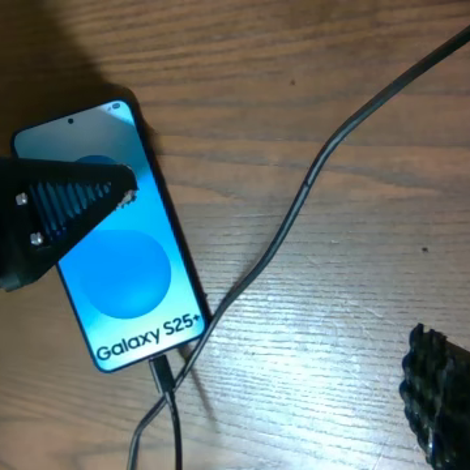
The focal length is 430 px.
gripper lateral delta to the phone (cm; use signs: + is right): -3
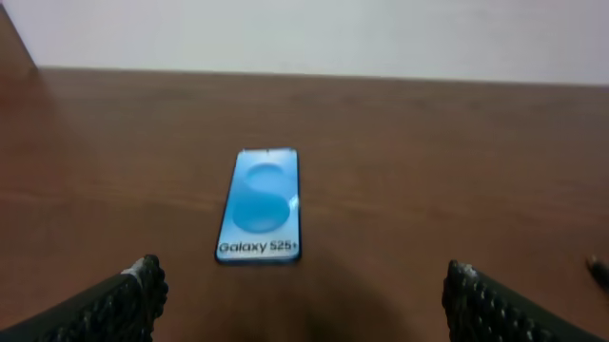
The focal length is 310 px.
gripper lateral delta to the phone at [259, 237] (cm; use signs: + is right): -4
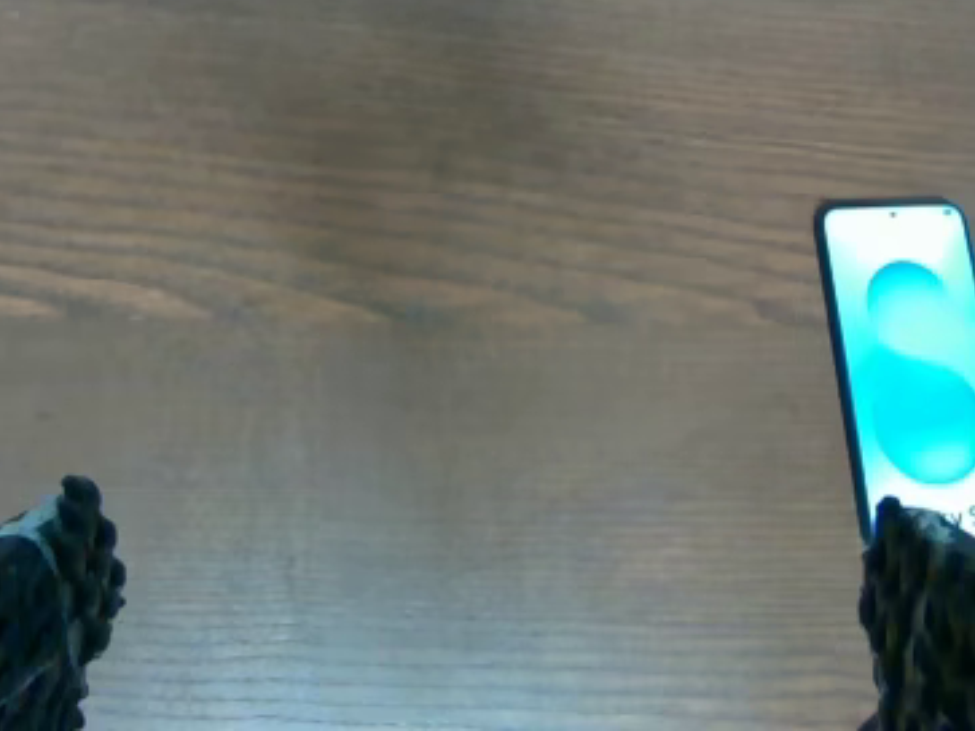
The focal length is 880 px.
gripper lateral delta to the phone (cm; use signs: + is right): +19
